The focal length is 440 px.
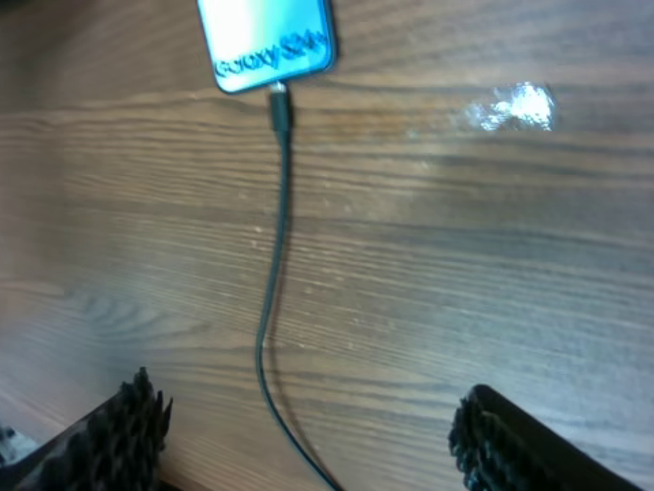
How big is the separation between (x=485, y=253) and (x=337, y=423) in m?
0.160

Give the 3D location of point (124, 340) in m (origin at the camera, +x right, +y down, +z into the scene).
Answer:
(-0.182, 0.085, 0.394)

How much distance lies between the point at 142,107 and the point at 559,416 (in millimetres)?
302

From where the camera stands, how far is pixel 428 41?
0.627ft

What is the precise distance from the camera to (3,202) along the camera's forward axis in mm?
422

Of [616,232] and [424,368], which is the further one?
[424,368]

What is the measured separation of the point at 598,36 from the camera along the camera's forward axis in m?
0.163

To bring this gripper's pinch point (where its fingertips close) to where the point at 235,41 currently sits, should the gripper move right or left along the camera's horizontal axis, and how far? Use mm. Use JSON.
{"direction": "left", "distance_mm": 47}

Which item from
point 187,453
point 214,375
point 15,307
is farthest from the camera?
point 15,307

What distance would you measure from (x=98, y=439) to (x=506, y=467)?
6.8 cm

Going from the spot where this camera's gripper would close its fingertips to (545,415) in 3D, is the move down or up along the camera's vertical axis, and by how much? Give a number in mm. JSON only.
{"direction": "down", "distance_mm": 51}

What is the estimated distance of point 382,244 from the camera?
235 millimetres

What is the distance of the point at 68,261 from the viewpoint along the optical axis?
39.6 cm

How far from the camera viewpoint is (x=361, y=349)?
0.265 meters

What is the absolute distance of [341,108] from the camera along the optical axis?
221mm

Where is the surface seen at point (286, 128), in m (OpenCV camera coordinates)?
(-0.021, -0.062, 0.233)

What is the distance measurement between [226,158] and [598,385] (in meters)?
0.229

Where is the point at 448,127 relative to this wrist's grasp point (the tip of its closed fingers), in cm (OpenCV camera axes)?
(5.6, -8.7, 10.4)

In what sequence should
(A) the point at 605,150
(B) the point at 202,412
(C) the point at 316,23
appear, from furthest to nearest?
1. (B) the point at 202,412
2. (C) the point at 316,23
3. (A) the point at 605,150

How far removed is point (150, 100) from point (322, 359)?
200mm

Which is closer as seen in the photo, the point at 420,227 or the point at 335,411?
the point at 420,227

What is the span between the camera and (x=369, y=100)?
21.2cm

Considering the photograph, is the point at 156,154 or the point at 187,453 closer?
the point at 156,154

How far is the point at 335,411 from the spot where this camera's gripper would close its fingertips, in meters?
0.212

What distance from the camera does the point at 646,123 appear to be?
164 mm

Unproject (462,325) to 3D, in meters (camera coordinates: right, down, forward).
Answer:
(0.070, 0.041, 0.228)

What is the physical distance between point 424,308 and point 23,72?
349mm
